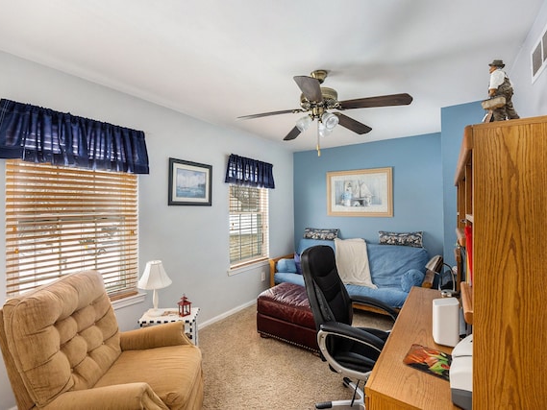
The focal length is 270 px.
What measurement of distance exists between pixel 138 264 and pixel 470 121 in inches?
139

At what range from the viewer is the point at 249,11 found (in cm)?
147

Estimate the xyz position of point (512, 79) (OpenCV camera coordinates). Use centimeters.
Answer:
(181, -95, 207)

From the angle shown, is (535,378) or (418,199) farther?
(418,199)

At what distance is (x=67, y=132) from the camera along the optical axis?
80.3 inches

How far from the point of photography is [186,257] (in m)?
3.04

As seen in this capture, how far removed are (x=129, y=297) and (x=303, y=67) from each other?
2.46 meters

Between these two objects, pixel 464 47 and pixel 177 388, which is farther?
pixel 464 47

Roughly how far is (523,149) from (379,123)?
2919mm

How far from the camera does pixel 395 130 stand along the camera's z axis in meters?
3.71

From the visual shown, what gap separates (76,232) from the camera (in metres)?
2.17

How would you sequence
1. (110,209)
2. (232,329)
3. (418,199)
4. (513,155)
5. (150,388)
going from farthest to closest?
(418,199) > (232,329) > (110,209) > (150,388) > (513,155)

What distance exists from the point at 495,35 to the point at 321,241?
3.32 meters

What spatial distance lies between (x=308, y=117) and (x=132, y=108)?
5.50 ft

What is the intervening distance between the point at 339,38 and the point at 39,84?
2128mm

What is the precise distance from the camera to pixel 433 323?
4.93ft

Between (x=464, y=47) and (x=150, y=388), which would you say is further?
(x=464, y=47)

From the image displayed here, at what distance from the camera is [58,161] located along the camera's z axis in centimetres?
200

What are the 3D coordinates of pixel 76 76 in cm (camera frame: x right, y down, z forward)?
(-156, -102, 216)

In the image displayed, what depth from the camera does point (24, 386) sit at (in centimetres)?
131

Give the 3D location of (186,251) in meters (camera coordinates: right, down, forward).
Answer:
(-0.97, 0.52, 3.06)

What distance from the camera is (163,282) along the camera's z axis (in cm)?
234

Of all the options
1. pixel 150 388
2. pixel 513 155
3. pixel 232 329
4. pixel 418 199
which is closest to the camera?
pixel 513 155
